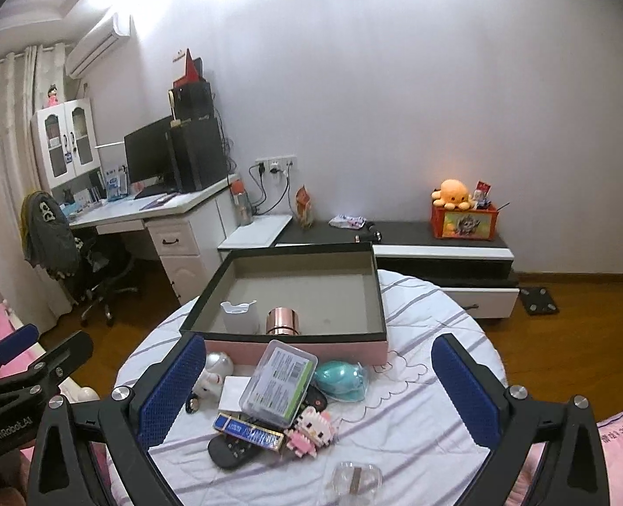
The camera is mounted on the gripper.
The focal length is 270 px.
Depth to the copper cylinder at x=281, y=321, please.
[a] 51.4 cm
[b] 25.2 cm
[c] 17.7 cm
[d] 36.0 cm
[d]
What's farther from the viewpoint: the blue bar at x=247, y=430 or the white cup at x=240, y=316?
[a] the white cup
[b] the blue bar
[a]
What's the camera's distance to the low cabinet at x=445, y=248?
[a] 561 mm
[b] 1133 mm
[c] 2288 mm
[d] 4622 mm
[b]
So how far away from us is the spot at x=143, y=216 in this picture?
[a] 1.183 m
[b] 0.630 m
[a]
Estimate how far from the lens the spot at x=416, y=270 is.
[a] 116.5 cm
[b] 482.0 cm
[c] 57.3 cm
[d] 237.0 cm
[a]
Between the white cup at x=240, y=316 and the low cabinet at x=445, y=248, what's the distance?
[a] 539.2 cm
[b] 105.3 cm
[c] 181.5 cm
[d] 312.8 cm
[b]
